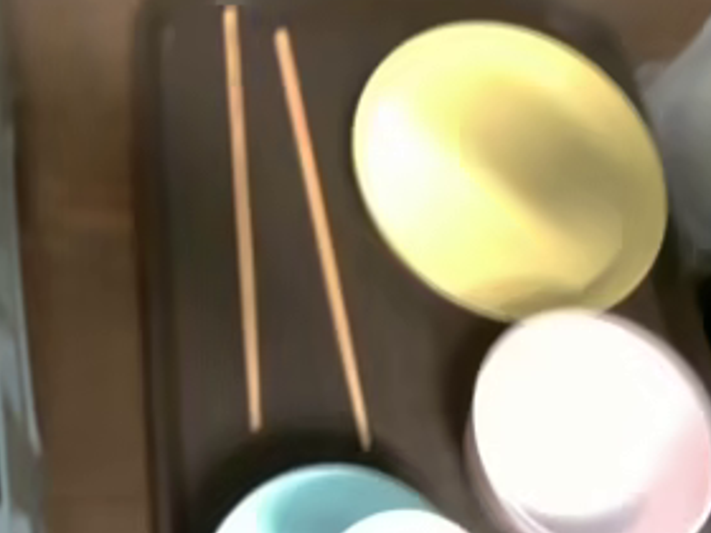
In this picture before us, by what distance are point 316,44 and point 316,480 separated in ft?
0.839

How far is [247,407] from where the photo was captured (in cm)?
39.2

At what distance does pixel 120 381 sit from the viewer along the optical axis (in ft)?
1.257

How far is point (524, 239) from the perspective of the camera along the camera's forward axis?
467 millimetres

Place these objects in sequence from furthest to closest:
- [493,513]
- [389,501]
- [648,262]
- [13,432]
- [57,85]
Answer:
[648,262], [57,85], [493,513], [389,501], [13,432]

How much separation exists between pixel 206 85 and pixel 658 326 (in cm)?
28.4

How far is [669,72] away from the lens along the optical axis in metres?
0.509

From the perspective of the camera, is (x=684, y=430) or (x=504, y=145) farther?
(x=504, y=145)

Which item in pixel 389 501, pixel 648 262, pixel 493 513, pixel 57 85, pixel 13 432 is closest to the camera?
pixel 13 432

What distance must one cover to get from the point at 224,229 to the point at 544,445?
0.196m

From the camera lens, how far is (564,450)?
42.3cm

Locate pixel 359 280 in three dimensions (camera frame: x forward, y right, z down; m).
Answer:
(0.432, 0.001, 0.008)

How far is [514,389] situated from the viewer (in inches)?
16.37

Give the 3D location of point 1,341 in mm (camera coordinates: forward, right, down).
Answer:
(289, -128, 27)

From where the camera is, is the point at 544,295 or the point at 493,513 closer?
the point at 493,513

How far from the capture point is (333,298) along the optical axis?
42.4cm

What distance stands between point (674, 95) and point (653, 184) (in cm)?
6.0

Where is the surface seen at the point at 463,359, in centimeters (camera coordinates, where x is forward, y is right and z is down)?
(43.2, 5.5, 4.8)

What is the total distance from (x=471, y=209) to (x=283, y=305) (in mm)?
123

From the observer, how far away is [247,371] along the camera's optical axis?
398 mm

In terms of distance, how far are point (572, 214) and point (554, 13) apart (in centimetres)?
13.8

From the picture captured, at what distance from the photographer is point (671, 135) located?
0.508 metres
